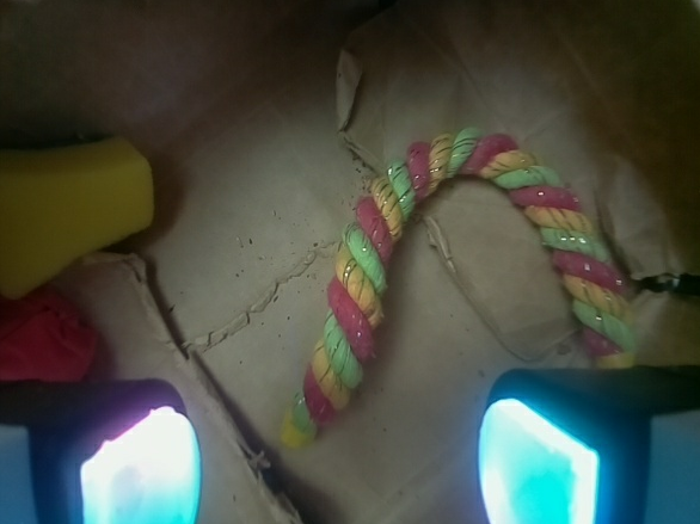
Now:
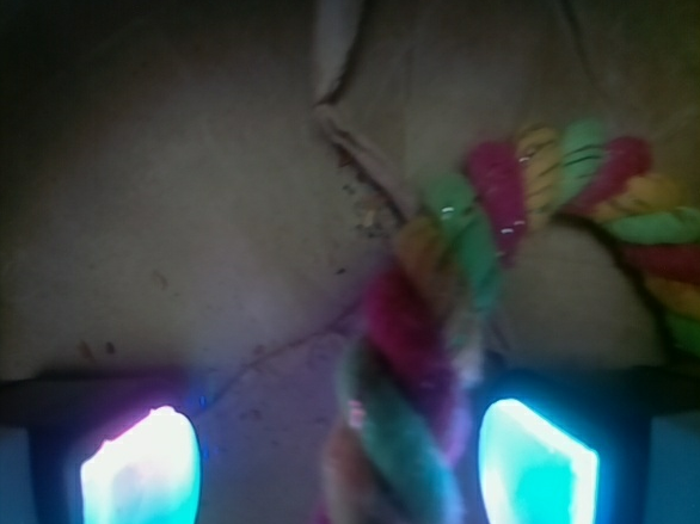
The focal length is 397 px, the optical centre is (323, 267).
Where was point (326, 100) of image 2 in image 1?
[342, 130]
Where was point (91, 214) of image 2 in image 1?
[244, 184]
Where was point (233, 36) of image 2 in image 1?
[304, 105]
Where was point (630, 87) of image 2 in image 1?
[506, 108]
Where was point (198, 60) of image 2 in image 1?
[290, 117]
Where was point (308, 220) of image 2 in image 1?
[338, 183]
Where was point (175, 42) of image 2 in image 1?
[280, 110]
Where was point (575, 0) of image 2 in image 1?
[470, 68]
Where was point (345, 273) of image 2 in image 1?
[355, 207]
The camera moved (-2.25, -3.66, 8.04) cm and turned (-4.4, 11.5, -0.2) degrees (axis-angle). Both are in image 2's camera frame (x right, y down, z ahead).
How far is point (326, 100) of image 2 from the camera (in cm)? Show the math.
Same point in image 1: (342, 130)
Lens distortion: small
Corrected for the turn = (342, 130) rotated by (4.4, -11.5, 0.2) degrees = (262, 93)
Disparity in x = 262 − 326 = -64 px
Pixels from centre = 262 − 323 = -61 px
Depth = (focal length × move right − pixels from centre × move ahead) ÷ disparity = (397 × (-2.25) − (-61) × 8.04) ÷ (-64) = (-893.25 − (-490.44)) ÷ (-64) = -402.81 ÷ (-64) = 6.3 cm
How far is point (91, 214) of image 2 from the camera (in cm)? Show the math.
Same point in image 1: (244, 184)
Lens distortion: too large to triangulate
Estimated depth ≈ 6.7 cm
